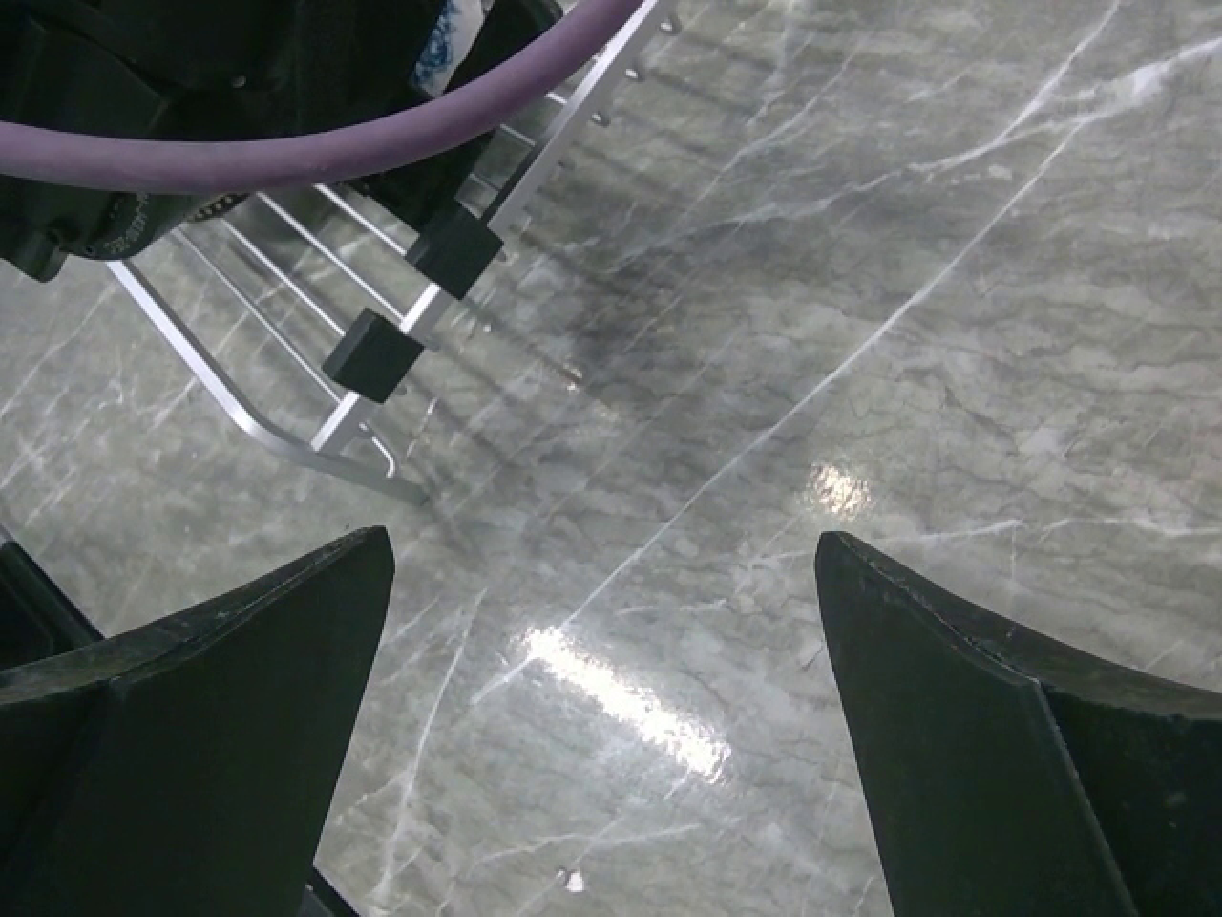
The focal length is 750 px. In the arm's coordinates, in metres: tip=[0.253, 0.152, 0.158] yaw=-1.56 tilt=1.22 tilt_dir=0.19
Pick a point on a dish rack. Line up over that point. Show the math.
Dish rack: at (350, 425)
Spot straight below the gripper: (785, 612)
Gap right in the picture: about -0.158 m
Gap up in the picture: about 0.076 m
Picture right, in the arm's axes = (cos(yaw), sin(yaw)) = (cos(-1.56), sin(-1.56)) = (0.011, -1.000)
Picture up, in the arm's axes = (-sin(yaw), cos(yaw)) = (1.000, 0.011)
Move = gap right * picture right + gap up * picture up = -0.158 * (0.011, -1.000) + 0.076 * (1.000, 0.011) = (0.074, 0.159) m
Goal = tip + move = (0.253, 0.152) + (0.074, 0.159) = (0.327, 0.311) m
Distance to move = sqrt(0.074^2 + 0.159^2) = 0.175 m
Lined up already (within 0.02 m)? 0.175 >= 0.02, so no
